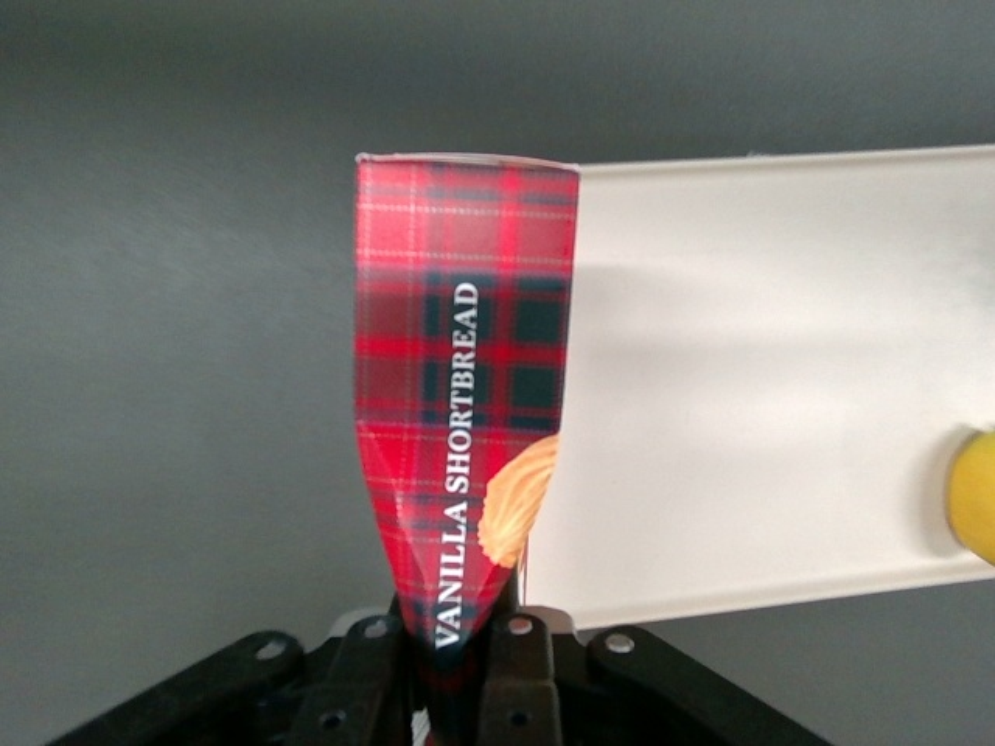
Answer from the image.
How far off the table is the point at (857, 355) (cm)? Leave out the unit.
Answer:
0.0
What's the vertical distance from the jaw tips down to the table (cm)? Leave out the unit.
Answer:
18.5
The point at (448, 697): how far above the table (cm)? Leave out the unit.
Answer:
23.0
